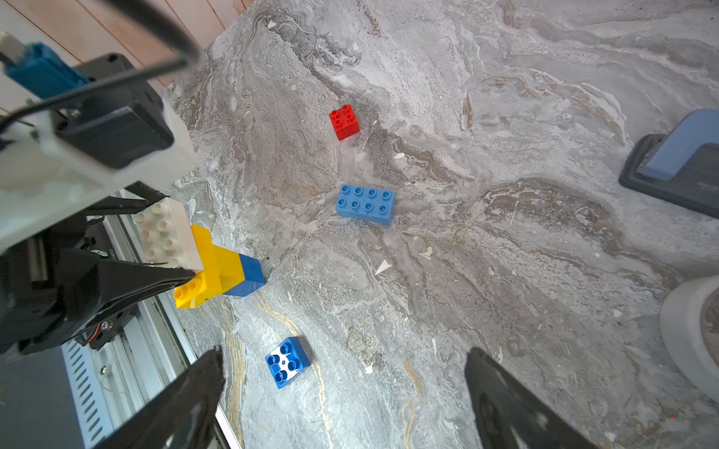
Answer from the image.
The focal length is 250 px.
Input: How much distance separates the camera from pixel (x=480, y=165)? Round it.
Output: 29 centimetres.
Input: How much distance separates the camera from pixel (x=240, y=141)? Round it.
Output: 41 centimetres.
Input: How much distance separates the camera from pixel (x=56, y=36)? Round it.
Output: 42 centimetres.
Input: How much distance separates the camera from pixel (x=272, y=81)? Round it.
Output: 44 centimetres.
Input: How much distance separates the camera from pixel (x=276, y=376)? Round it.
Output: 25 centimetres.
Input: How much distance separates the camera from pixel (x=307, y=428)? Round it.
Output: 25 centimetres.
